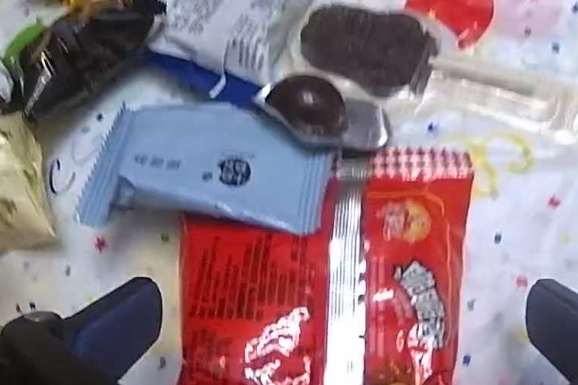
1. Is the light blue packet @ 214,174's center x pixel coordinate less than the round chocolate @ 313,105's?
Yes.
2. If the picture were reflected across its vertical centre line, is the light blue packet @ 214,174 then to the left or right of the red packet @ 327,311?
Right.
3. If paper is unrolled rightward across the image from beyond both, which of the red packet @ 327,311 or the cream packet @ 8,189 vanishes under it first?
The cream packet.
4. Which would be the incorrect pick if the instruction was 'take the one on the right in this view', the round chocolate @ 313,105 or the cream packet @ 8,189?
The cream packet.
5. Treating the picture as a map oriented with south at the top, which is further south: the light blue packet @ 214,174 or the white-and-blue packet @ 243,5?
The white-and-blue packet.
